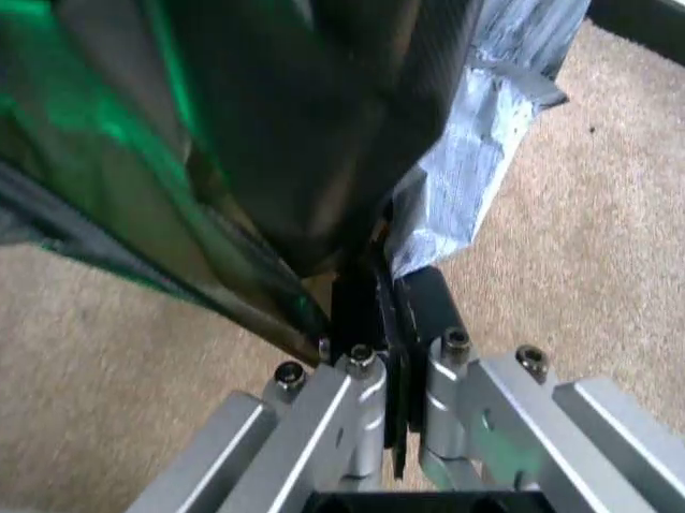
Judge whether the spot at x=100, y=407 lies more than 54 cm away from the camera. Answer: No.
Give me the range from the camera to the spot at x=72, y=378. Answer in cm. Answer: Depth: 26 cm.
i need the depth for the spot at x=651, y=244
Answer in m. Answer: Looks like 0.43 m.
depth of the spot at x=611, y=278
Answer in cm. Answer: The camera is 41 cm from the spot at x=611, y=278.
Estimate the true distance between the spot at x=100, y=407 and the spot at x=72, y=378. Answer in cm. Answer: 3 cm
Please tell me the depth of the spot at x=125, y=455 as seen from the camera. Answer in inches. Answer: The depth is 10 in.
